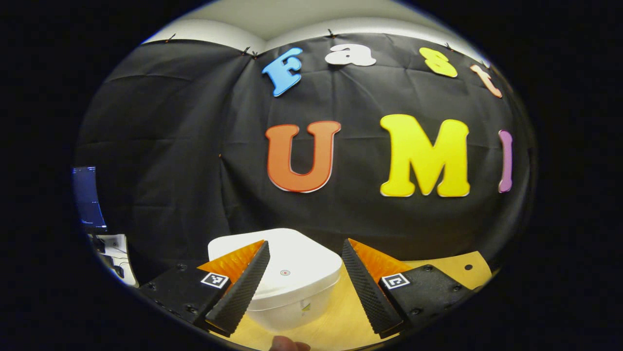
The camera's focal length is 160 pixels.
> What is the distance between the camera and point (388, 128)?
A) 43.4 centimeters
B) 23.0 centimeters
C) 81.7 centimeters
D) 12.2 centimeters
A
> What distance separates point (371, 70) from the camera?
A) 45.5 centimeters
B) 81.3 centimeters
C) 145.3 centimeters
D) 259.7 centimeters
A
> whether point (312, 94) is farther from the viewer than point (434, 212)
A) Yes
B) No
A
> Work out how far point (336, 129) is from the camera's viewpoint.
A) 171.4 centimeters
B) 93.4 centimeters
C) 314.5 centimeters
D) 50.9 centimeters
D
